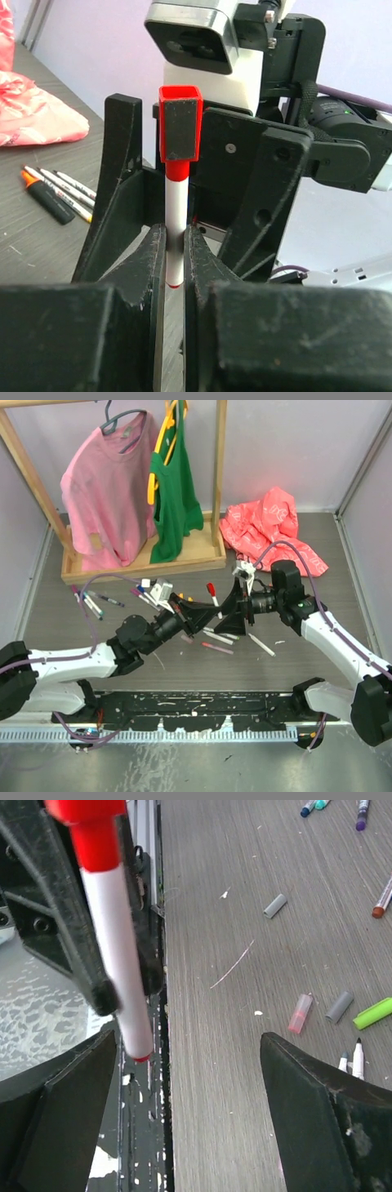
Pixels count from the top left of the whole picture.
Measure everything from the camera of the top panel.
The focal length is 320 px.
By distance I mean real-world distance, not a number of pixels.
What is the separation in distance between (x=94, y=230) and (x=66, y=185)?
1.078ft

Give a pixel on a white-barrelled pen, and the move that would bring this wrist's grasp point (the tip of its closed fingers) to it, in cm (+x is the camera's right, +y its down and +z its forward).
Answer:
[174,204], offset (0.3, -1.4, -2.1)

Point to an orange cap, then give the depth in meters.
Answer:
(28, 178), 0.439 meters

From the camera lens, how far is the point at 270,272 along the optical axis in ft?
0.679

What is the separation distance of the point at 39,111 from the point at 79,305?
0.551 m

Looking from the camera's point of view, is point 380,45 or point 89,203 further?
point 380,45

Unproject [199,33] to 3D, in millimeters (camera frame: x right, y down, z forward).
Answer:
(2, -75, 147)

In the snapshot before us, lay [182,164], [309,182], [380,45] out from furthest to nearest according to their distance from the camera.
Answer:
1. [309,182]
2. [380,45]
3. [182,164]

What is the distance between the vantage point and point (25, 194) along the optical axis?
430 mm

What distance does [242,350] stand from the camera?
0.122ft

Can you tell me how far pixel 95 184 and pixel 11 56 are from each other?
247mm

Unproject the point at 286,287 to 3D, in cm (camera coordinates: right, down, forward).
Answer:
(1.0, 1.0, 3.6)

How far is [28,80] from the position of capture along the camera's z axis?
0.523 m

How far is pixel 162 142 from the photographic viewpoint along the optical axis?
10.5cm

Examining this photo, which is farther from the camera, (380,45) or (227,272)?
(380,45)

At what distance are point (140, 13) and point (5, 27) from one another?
0.927ft

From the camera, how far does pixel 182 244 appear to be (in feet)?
0.475

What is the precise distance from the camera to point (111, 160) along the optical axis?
0.191m

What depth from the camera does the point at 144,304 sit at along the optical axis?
70 mm
